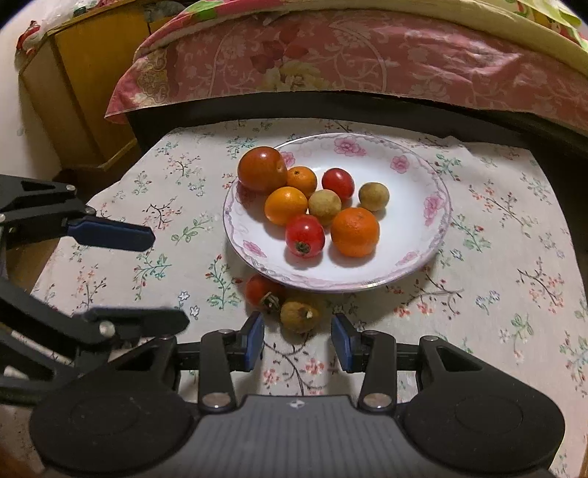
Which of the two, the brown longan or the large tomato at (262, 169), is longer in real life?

The large tomato.

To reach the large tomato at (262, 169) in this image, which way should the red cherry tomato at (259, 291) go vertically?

Up.

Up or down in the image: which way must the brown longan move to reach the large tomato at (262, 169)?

Up.

